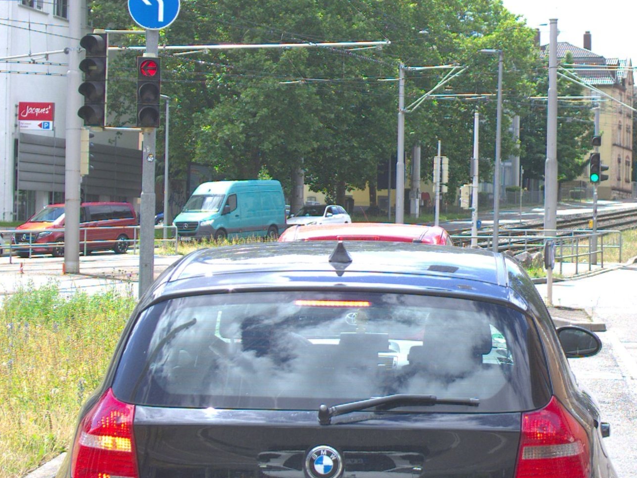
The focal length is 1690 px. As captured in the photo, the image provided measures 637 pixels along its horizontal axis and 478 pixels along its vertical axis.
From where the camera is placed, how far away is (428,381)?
501 cm

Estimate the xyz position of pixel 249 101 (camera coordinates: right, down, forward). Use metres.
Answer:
(-3.18, -6.30, 77.88)

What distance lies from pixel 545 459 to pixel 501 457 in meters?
0.19

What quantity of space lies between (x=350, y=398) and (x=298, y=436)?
18cm

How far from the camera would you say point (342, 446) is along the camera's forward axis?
4.39 m

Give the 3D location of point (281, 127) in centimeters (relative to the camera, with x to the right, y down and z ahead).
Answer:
(-155, -469, 7143)

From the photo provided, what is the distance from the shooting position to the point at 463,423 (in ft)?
14.6

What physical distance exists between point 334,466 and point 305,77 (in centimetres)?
6662

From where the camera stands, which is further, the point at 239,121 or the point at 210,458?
the point at 239,121

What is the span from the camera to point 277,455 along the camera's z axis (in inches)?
172

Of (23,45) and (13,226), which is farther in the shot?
(23,45)

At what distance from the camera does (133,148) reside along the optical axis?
7936 cm

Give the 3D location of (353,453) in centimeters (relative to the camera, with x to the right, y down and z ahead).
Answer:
(9, 54, 430)

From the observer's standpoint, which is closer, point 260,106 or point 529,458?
point 529,458

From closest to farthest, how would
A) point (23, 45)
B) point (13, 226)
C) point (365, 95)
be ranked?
1. point (13, 226)
2. point (23, 45)
3. point (365, 95)

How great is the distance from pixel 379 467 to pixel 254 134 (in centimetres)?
6597

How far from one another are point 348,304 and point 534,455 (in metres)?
0.70

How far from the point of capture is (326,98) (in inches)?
2813

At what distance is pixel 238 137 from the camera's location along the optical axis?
70807mm

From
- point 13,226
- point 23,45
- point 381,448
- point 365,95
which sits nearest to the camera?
point 381,448

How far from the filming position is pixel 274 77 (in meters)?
72.1

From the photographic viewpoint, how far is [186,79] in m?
73.5

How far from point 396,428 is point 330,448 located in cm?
19
